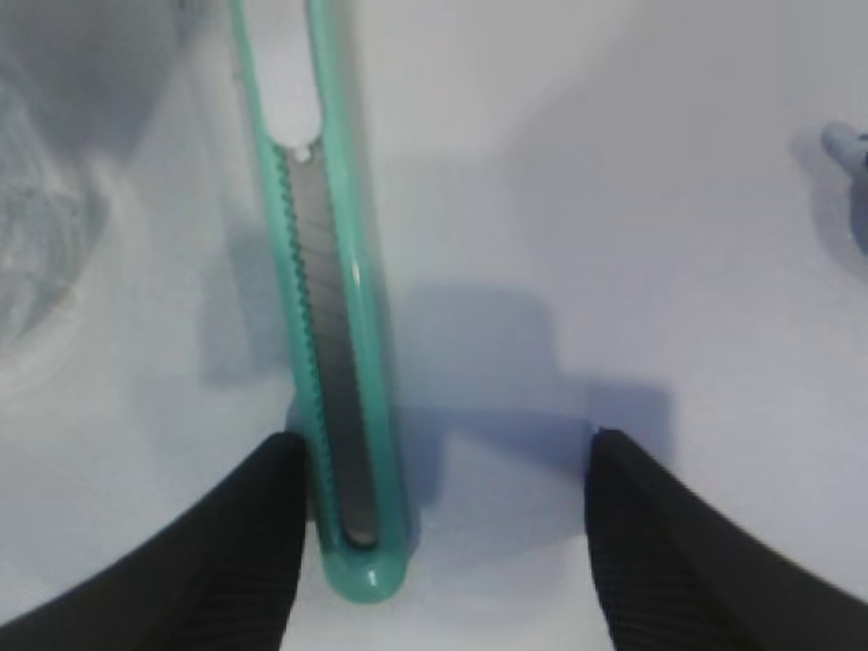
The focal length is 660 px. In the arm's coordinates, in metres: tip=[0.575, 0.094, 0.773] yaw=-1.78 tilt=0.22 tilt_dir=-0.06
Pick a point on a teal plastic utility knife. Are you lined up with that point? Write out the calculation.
Teal plastic utility knife: pixel (288, 37)
Where the gripper would land: (448, 471)
Error right in the image ≈ -0.026 m
Error up in the image ≈ 0.075 m
Image right, in the arm's axes = (cos(yaw), sin(yaw)) = (cos(-1.78), sin(-1.78)) = (-0.208, -0.978)
Image up, in the arm's axes = (-sin(yaw), cos(yaw)) = (0.978, -0.208)
Move = error right · image right + error up · image up = -0.026 · (-0.208, -0.978) + 0.075 · (0.978, -0.208) = (0.079, 0.010) m
New position = tip + move = (0.575, 0.094) + (0.079, 0.010) = (0.654, 0.104) m
Distance to move = √(0.079² + 0.010²) = 0.080 m
Lined up (within 0.02 m)? 0.080 ≥ 0.02, so no
